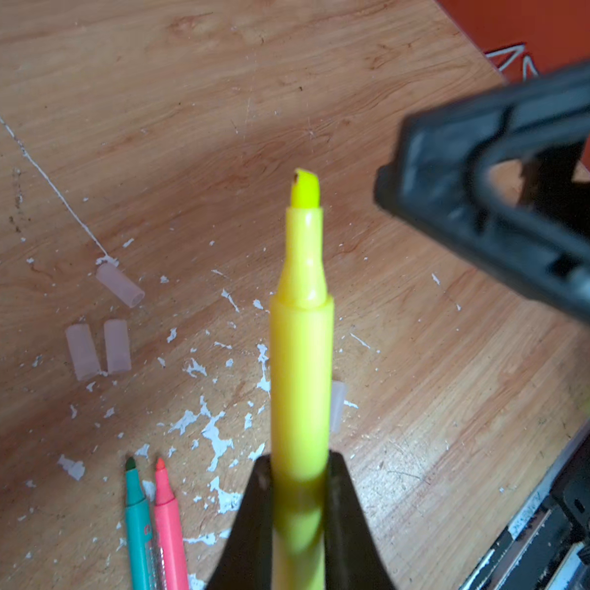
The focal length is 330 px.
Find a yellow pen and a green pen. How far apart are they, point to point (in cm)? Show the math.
Yellow pen: pixel (303, 304), depth ≈ 7.2 cm
Green pen: pixel (136, 502), depth ≈ 21.7 cm
Difference across the image ≈ 16.8 cm
Depth difference = 21.7 - 7.2 = 14.5 cm
Distance = √(difference across the image² + depth difference²) = √(16.8² + 14.5²) = 22.2 cm
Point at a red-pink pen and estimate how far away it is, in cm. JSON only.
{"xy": [165, 502], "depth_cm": 22.0}
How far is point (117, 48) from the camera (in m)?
0.344
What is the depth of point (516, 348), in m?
0.325
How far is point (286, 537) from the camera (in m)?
0.065
